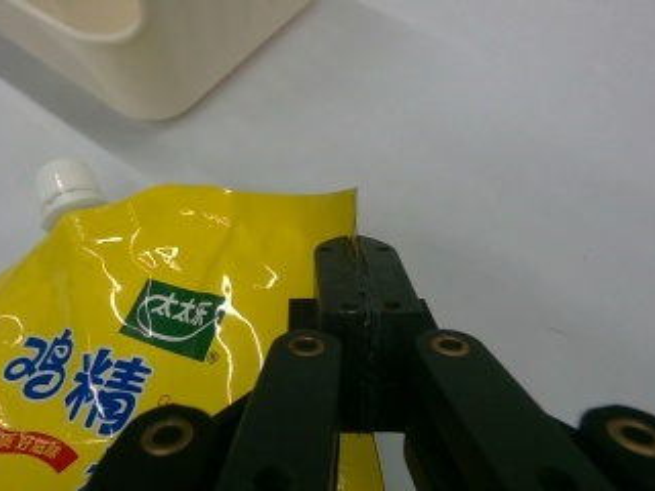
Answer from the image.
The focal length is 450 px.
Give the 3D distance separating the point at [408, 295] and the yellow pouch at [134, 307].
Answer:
3.3 inches
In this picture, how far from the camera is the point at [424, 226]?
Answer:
6.7 inches
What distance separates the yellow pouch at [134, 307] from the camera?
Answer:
5.1 inches
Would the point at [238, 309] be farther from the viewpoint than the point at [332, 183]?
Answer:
no
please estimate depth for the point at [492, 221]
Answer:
6.8 inches
